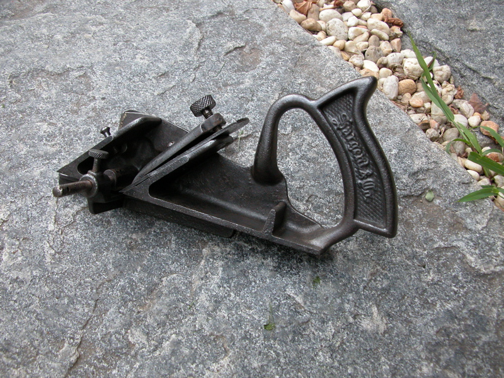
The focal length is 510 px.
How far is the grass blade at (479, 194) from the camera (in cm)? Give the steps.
Edge pixels: (458, 200), (500, 191)
Physical span ≈ 3.3 cm
Apparent span = sqrt((500 - 458)^2 + (200 - 191)^2) = 43 px
Distance from the camera = focal length * physical span / apparent span = 510 * 3.3 / 43 = 39.1 cm
